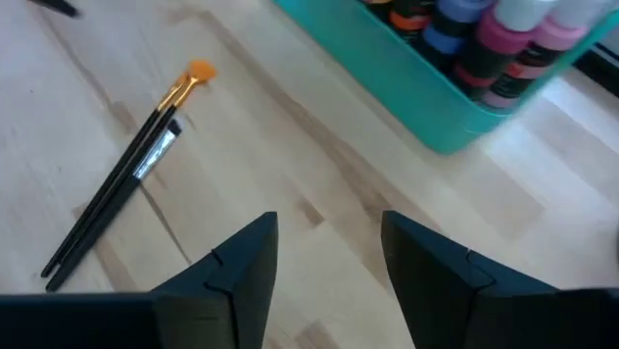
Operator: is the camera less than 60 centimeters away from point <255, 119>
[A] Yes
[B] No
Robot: [A]
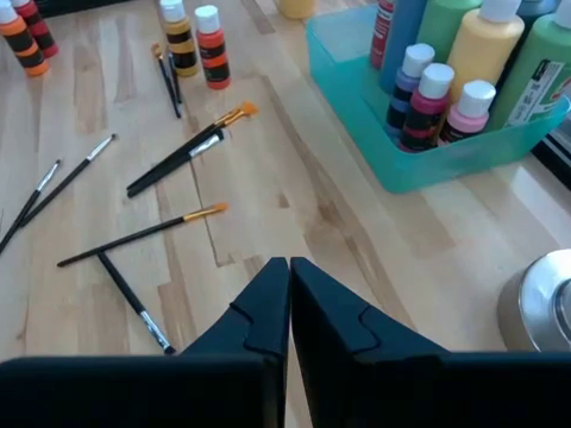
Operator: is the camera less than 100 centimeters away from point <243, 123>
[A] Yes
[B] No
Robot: [A]
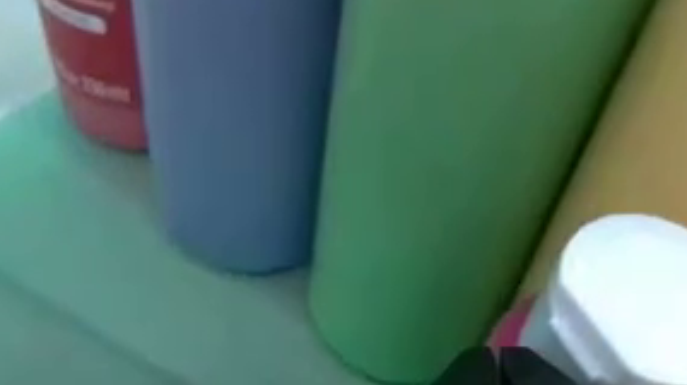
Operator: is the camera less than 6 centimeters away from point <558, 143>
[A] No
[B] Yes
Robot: [A]
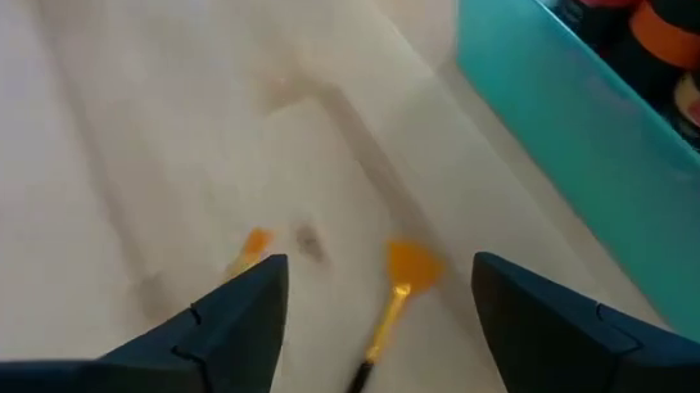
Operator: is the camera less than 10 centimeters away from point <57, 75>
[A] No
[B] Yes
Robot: [A]
